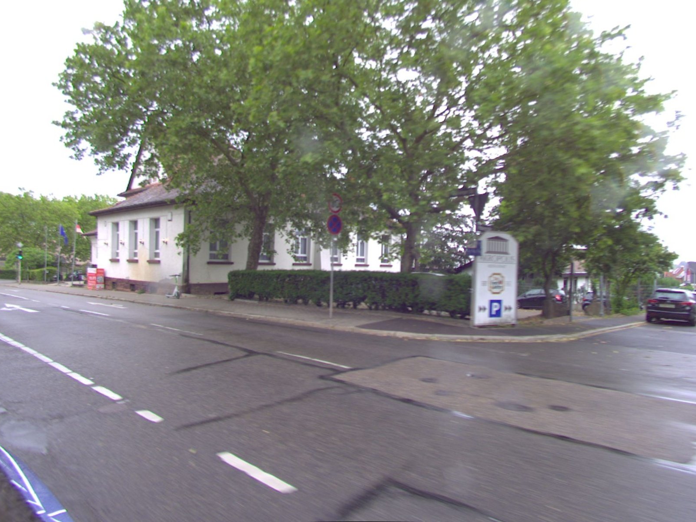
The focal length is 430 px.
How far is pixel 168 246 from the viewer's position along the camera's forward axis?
24.3 m

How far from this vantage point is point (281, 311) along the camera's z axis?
15.7 metres

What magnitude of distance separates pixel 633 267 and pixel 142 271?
2732 centimetres

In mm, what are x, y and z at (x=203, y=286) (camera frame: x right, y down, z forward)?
(-7879, 1373, 24117)

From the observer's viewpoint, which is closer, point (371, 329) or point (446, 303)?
point (371, 329)

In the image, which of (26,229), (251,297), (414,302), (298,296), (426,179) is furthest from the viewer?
(26,229)

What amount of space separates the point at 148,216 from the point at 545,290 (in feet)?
72.0

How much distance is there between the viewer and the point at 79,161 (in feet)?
52.9

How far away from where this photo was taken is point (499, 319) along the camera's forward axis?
37.8 feet

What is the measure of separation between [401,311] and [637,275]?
51.7 feet

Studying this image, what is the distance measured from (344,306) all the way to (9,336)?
903 centimetres

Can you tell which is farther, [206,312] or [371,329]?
[206,312]

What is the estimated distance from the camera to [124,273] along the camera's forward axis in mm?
28552

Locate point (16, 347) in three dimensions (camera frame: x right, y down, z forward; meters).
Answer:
(-6.27, 1.60, 8.50)

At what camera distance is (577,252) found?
14.7 meters

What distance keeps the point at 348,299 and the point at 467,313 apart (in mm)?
4271

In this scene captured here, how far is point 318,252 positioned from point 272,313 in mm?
14692

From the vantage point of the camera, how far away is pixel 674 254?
1958 cm

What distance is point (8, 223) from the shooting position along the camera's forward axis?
51865mm

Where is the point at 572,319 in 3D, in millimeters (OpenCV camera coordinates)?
(8018, 2052, 15211)

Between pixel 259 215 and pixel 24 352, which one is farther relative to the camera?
pixel 259 215

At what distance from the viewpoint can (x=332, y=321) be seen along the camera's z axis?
12.6 m

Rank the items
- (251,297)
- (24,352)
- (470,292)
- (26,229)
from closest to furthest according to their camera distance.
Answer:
1. (24,352)
2. (470,292)
3. (251,297)
4. (26,229)
